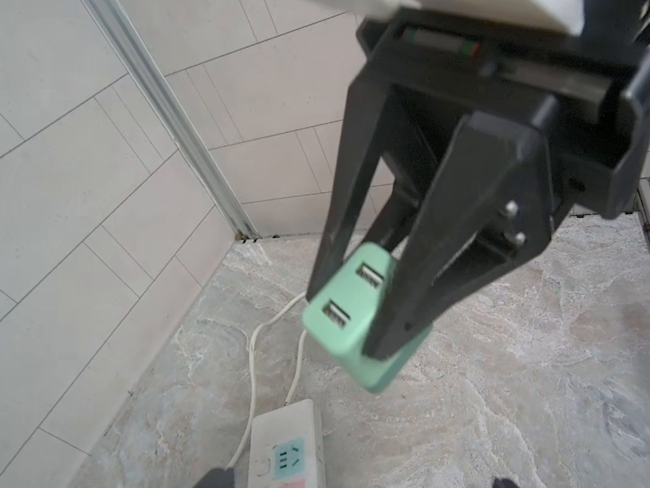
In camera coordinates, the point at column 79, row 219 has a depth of 23.2 inches.
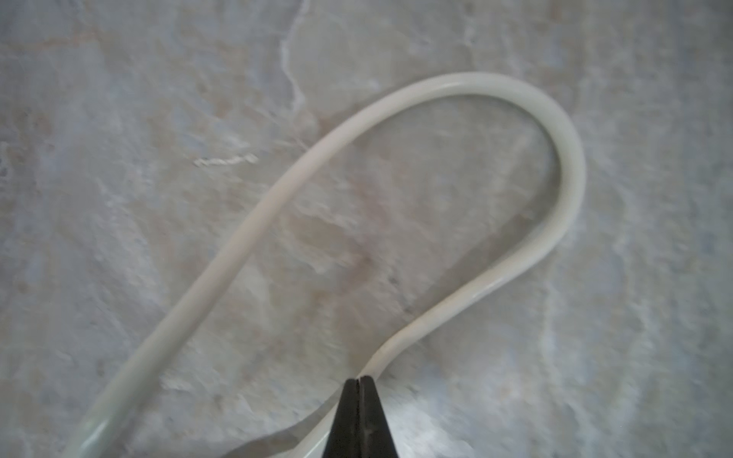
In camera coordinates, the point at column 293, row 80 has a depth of 4.2 inches.
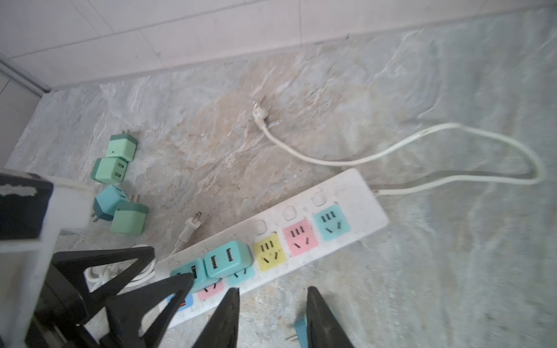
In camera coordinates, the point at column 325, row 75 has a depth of 14.5 inches.
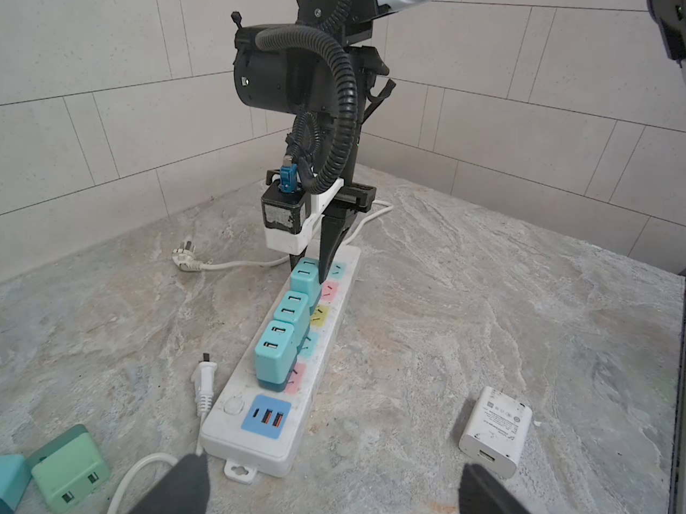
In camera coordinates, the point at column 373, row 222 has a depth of 24.8 inches.
